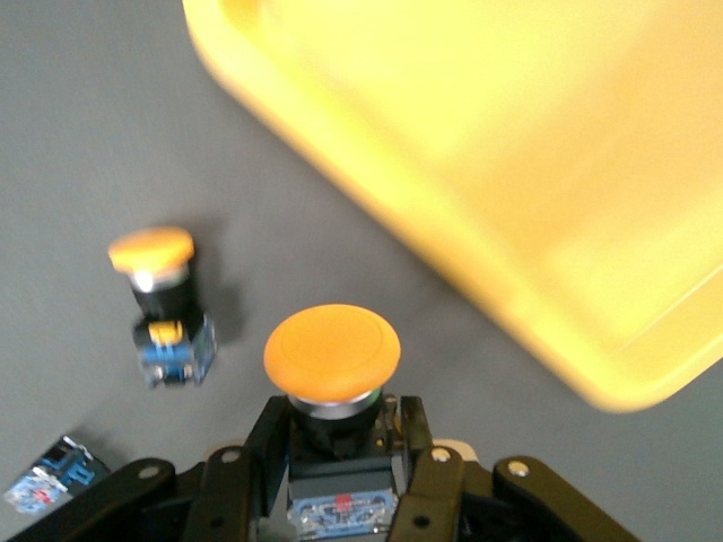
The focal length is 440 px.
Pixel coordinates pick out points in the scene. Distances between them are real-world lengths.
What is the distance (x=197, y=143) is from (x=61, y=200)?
0.260 ft

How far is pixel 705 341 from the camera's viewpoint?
0.251 m

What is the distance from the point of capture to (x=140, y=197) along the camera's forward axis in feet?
0.749

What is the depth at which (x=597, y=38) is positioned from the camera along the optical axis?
20.8cm

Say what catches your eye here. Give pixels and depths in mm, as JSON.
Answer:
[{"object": "yellow-capped button", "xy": [333, 353], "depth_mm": 131}]

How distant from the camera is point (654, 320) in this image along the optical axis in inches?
10.66

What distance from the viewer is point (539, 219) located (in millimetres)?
242

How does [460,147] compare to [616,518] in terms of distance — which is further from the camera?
[616,518]

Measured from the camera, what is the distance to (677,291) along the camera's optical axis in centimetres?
26.4

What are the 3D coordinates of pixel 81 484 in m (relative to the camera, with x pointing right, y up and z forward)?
(-0.183, -0.137, 0.280)

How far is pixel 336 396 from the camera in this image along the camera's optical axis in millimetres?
123

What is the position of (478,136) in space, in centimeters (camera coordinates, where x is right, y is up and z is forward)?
(5.8, 7.0, 22.3)

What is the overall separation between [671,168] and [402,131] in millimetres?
148

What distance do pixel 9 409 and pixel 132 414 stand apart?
0.246 feet

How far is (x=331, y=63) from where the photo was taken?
0.675 feet

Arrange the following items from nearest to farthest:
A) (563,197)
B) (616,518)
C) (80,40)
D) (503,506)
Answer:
(503,506) < (80,40) < (563,197) < (616,518)

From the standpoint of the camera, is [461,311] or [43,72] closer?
[43,72]

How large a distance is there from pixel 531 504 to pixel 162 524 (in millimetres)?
86
